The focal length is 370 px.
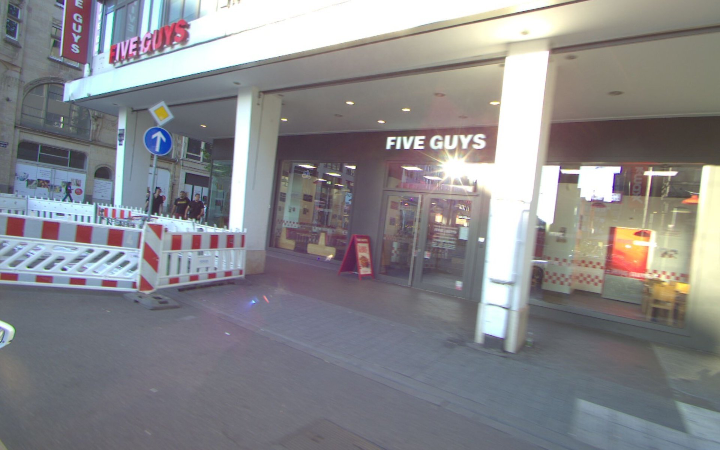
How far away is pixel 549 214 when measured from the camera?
1205 centimetres

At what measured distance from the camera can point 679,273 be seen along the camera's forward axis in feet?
34.4

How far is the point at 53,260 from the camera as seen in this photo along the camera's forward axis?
766 centimetres

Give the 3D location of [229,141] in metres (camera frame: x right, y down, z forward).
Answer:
(-5.13, -3.50, 14.39)

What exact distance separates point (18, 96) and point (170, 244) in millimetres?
31596

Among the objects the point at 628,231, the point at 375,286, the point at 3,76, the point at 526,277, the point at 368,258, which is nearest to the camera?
the point at 526,277

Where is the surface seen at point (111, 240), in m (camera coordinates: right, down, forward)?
(-3.74, 0.08, 5.54)

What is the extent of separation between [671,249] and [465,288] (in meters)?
6.59

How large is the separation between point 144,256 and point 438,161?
22.7 feet

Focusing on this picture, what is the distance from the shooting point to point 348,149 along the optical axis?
11188 millimetres

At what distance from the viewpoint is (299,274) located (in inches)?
380

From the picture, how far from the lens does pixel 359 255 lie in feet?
33.2

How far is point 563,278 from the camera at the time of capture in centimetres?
1038

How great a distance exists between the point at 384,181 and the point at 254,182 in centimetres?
366

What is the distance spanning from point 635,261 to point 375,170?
26.9 ft

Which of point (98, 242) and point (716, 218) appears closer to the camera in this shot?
point (98, 242)

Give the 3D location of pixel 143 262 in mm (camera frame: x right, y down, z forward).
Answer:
(-3315, 397, 5626)

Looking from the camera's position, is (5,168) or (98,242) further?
(5,168)

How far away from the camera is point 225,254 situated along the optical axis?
26.9 feet

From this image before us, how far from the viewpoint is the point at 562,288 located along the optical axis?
1038 centimetres

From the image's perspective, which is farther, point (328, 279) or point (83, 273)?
point (328, 279)

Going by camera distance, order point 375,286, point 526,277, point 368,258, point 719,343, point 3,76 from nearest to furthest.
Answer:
point 526,277 → point 719,343 → point 375,286 → point 368,258 → point 3,76

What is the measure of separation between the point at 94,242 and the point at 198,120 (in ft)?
26.0
